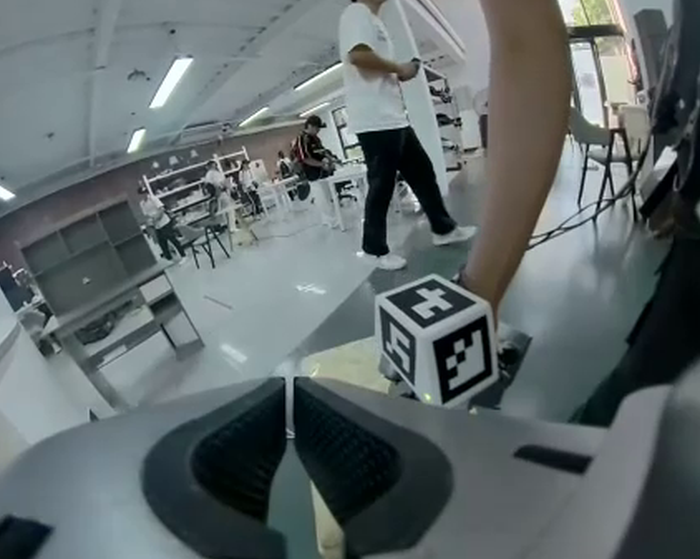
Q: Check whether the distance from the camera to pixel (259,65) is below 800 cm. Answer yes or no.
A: yes
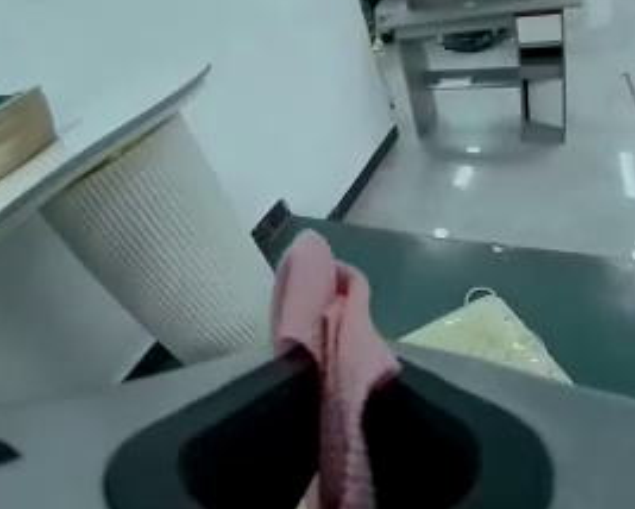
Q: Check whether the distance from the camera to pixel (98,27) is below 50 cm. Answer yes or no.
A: no
